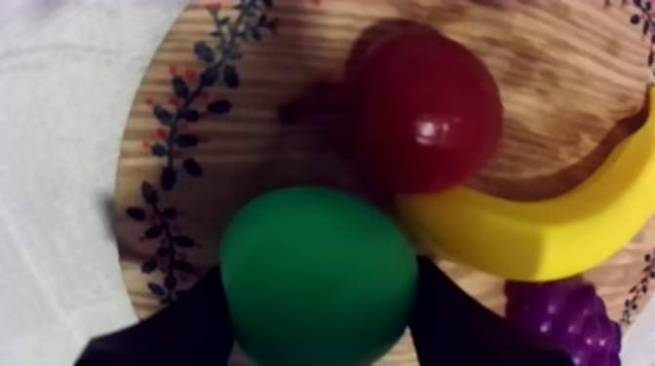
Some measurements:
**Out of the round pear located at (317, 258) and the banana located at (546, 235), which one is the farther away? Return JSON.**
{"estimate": "banana"}

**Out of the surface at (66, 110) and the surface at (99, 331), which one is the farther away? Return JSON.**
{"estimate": "surface at (99, 331)"}

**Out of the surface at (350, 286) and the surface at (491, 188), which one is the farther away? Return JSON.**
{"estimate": "surface at (491, 188)"}

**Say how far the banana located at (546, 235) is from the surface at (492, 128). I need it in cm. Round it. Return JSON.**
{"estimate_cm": 5}

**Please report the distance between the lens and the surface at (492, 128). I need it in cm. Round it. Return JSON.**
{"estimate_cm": 10}

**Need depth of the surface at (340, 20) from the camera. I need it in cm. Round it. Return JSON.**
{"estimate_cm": 11}

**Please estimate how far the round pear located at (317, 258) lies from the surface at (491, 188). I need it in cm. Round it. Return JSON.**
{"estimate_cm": 9}

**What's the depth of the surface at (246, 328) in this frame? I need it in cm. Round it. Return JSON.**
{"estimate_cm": 10}

